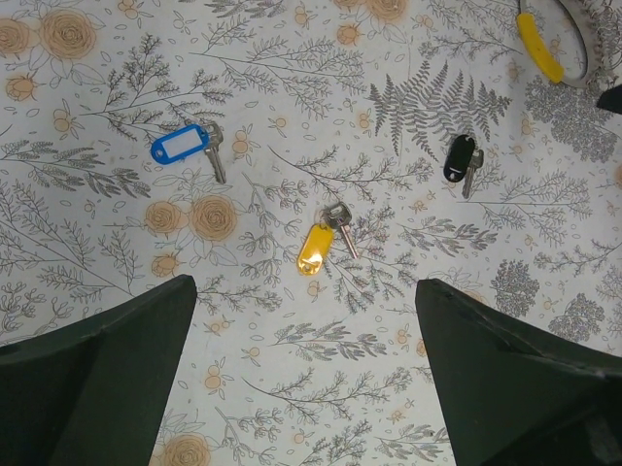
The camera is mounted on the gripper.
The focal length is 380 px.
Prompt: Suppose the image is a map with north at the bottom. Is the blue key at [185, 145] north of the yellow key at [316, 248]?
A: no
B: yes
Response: A

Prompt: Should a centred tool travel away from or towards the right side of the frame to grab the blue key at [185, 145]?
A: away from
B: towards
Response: A

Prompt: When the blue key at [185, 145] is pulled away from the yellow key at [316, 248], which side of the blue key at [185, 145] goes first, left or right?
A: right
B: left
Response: B

